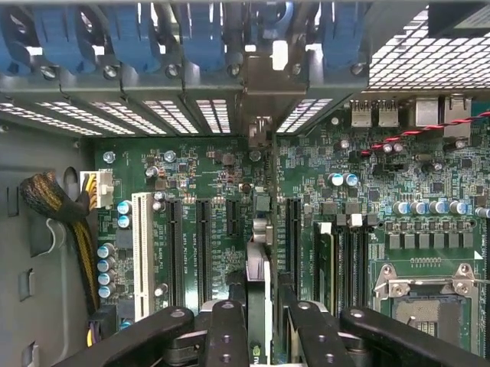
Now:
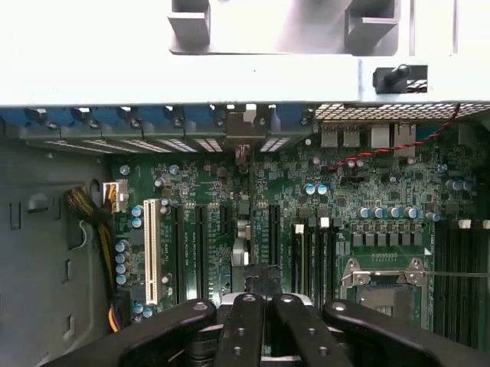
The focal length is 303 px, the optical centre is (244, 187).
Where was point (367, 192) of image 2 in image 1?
[404, 183]
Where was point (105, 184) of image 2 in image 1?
[82, 173]
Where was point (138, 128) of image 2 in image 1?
[116, 78]
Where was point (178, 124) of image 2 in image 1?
[173, 72]
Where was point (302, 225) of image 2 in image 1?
[329, 224]
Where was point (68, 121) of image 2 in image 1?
[6, 63]
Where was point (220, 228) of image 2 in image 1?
[226, 228]
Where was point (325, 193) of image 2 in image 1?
[354, 185]
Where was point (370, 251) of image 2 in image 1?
[409, 255]
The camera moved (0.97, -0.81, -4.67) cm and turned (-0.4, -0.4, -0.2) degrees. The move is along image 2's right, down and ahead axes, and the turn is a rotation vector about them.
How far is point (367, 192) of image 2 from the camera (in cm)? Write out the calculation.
Match in image 1: (404, 183)
Lens distortion: small
Corrected for the turn = (404, 183) rotated by (0.4, 0.4, 0.2) degrees = (407, 181)
Parallax in x = 407 - 367 = 40 px
Pixels from centre = 407 - 244 = 163 px
Depth = (focal length × move right - pixels from centre × move ahead) / parallax = (303 × 0.97 - 163 × (-4.67)) / 40 = (293.91 - (-761.21)) / 40 = 1055.12 / 40 = 26.4 cm
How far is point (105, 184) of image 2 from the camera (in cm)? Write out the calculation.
Match in image 1: (82, 173)
Lens distortion: small
Corrected for the turn = (82, 173) rotated by (0.4, 0.4, 0.2) degrees = (85, 170)
Parallax in x = 85 - 105 = -20 px
Pixels from centre = 85 - 244 = -159 px
Depth = (focal length × move right - pixels from centre × move ahead) / parallax = (303 × 0.97 - (-159) × (-4.67)) / (-20) = (293.91 - 742.53) / (-20) = -448.62 / (-20) = 22.4 cm
